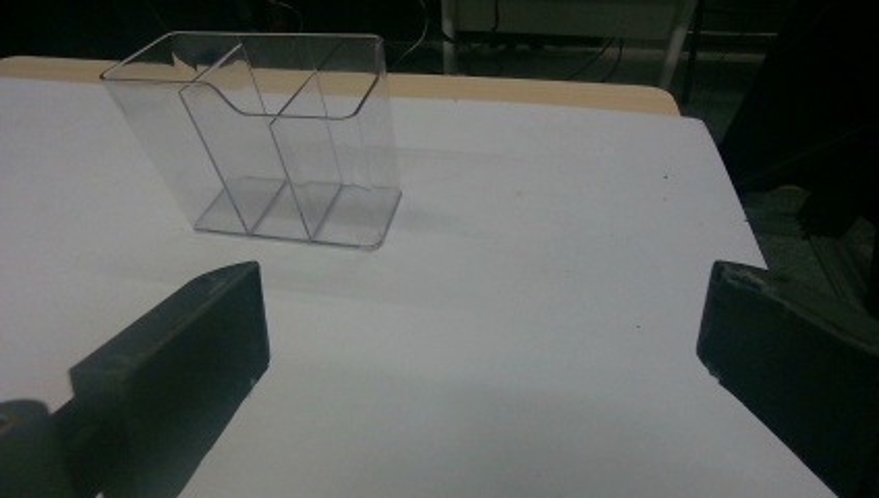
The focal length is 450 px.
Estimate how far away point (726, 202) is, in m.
0.279
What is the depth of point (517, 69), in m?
1.787
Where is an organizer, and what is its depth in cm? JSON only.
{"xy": [231, 158], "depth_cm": 23.6}
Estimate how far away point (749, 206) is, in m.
1.174
